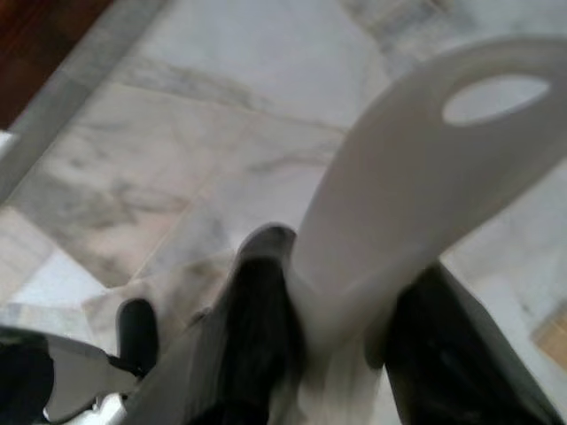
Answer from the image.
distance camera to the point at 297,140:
680 millimetres
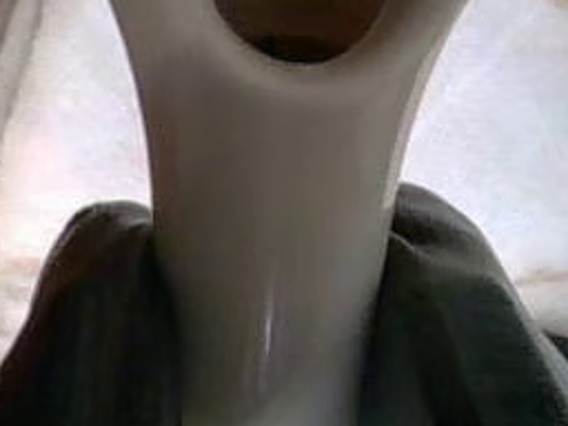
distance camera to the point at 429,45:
67 millimetres
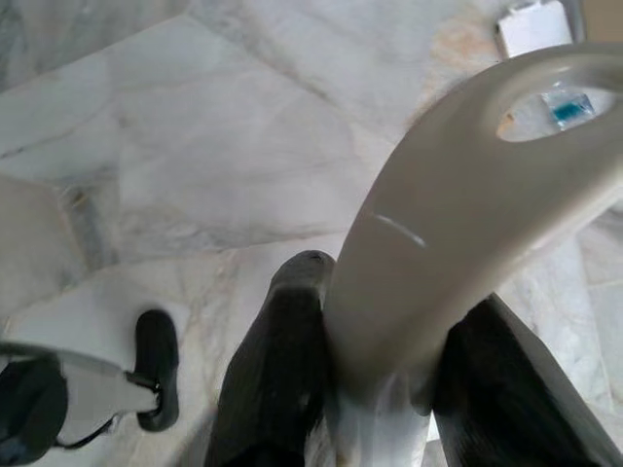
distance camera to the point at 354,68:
689 millimetres
